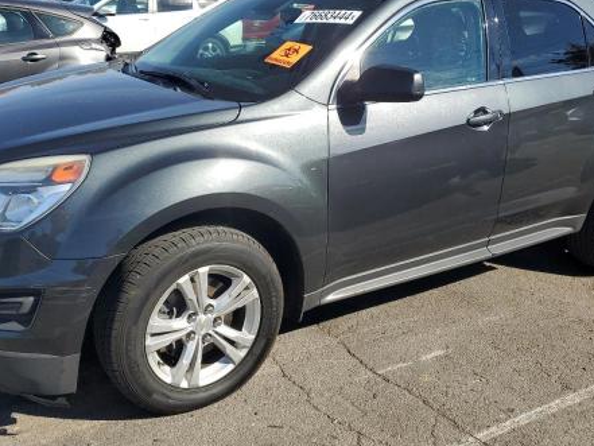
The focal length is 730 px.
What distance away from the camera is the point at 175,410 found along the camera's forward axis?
3.06 metres

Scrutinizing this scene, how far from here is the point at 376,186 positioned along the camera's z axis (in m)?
3.37

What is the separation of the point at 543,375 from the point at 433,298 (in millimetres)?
898

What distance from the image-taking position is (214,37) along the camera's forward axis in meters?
3.96

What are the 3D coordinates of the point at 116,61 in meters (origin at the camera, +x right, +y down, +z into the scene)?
(-1.07, -0.96, 4.28)

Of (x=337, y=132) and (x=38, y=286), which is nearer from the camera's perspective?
(x=38, y=286)

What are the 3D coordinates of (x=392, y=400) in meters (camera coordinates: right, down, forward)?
(0.42, 0.78, 3.27)

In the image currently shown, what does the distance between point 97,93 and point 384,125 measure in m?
1.33

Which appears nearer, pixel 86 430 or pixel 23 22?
pixel 86 430

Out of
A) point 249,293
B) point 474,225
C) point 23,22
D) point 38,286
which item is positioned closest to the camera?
point 38,286

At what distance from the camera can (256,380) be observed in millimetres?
3401

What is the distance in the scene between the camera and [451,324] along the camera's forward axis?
4017mm

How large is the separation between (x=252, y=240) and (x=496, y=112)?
1517 millimetres

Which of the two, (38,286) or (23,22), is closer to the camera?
(38,286)

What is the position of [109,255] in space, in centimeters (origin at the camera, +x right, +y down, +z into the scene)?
(-69, 12, 270)

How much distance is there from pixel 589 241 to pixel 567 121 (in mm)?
889

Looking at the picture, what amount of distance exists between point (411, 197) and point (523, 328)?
1096 mm

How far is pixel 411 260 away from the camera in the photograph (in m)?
3.69

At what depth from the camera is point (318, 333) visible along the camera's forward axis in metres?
3.86

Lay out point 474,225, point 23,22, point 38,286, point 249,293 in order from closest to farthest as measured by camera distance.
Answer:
1. point 38,286
2. point 249,293
3. point 474,225
4. point 23,22

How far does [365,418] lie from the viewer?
10.3 ft

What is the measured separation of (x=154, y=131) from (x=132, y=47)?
1187cm

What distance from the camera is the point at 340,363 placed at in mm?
3567
